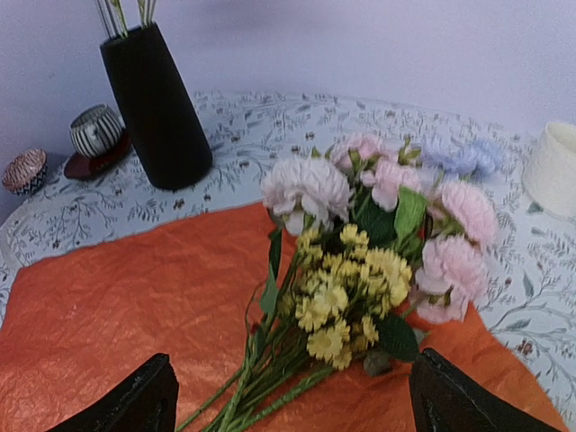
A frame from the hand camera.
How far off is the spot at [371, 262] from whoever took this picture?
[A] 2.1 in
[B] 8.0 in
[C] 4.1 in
B
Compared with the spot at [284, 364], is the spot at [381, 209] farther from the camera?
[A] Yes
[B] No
A
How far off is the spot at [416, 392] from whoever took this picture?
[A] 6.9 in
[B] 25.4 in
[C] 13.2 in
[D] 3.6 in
D
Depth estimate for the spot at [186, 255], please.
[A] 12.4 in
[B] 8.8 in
A
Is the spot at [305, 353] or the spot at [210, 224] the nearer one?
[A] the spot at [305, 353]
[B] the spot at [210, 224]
A
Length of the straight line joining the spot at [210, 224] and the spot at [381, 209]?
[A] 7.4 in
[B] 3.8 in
A
